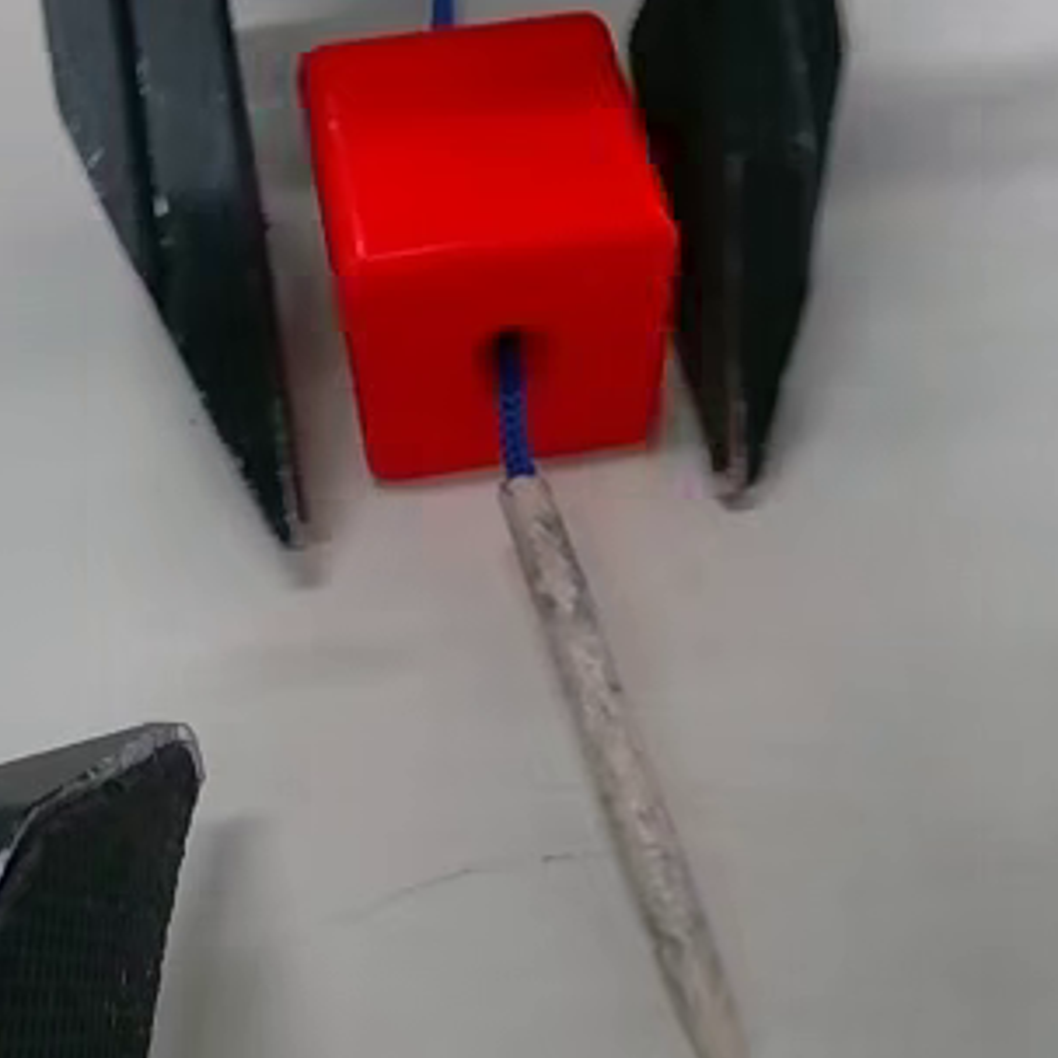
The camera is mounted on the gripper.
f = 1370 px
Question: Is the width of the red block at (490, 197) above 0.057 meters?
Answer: no

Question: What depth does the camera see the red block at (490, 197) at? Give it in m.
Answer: 0.113 meters

